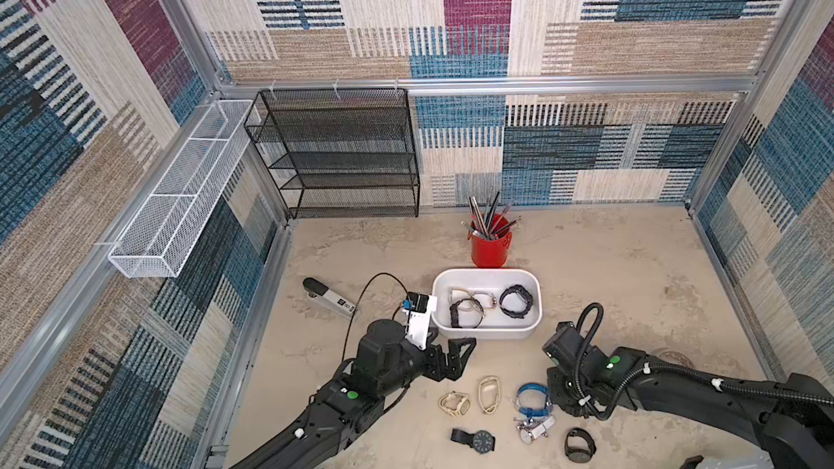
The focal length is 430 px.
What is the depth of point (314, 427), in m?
0.545
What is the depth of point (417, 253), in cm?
115.0
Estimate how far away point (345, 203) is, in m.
1.247
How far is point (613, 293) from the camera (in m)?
1.052
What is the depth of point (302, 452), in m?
0.517
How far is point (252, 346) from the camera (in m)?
1.000
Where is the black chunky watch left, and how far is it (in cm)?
(454, 312), 96.2 cm
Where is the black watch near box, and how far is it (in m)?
(518, 288), 1.004 m
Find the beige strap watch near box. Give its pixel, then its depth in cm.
(492, 300), 101.0 cm
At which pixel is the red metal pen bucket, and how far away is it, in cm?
(491, 250), 109.6 cm
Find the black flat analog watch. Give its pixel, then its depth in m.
(482, 441), 0.829 m
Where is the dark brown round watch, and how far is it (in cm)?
(576, 455), 79.4 cm
